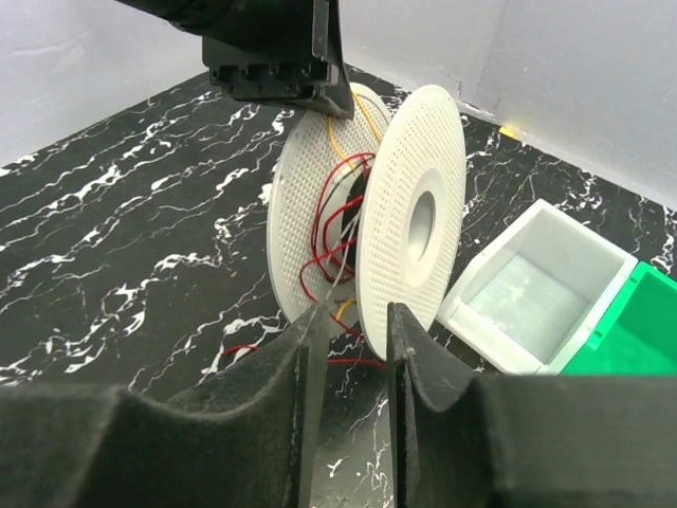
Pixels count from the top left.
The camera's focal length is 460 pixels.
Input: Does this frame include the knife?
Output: no
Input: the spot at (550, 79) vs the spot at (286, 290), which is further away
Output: I think the spot at (550, 79).
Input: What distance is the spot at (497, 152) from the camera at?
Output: Roughly 26.7 inches.
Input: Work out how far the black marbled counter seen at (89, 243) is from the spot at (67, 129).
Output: ~8.2 inches
